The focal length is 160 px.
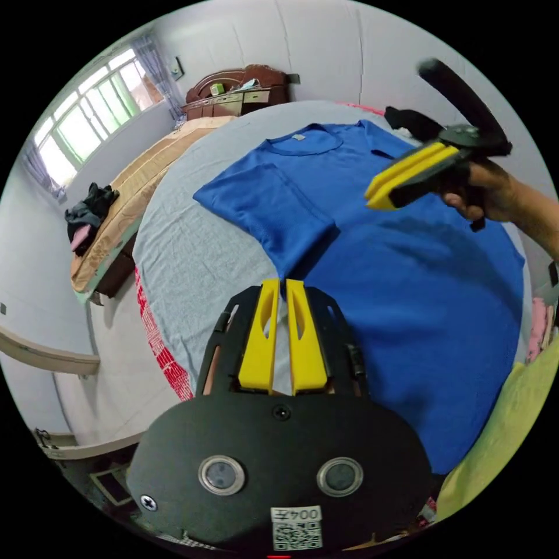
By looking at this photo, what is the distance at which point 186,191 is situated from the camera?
299 mm

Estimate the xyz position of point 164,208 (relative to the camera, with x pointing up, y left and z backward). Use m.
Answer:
(0.174, 0.265, -0.291)

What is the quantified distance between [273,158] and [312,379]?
15.58 inches

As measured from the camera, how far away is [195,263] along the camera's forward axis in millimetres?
227

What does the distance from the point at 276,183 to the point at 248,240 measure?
0.409 ft

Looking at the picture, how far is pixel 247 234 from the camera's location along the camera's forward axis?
9.16 inches

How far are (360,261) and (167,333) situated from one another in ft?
0.92

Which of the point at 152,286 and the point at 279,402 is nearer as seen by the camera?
the point at 279,402

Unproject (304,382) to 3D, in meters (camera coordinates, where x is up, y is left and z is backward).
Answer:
(-0.041, -0.009, -0.062)

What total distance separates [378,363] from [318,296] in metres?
0.13

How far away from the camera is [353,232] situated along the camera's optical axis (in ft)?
0.69

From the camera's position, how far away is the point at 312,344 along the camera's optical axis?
0.08 metres

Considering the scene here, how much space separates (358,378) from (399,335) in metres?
0.15

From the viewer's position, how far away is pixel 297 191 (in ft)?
0.81

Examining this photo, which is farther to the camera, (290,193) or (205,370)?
(290,193)

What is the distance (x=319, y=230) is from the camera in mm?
202

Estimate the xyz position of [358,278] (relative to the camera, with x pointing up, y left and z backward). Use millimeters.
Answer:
(10, -94, -190)

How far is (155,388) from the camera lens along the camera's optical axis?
0.17 metres

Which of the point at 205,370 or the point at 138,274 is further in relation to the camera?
the point at 138,274

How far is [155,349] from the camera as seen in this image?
0.19m

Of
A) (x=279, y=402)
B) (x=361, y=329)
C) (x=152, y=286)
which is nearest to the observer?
(x=279, y=402)

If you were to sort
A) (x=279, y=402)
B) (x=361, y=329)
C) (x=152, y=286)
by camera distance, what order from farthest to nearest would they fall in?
(x=152, y=286) > (x=361, y=329) > (x=279, y=402)

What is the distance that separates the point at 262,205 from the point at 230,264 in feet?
0.34
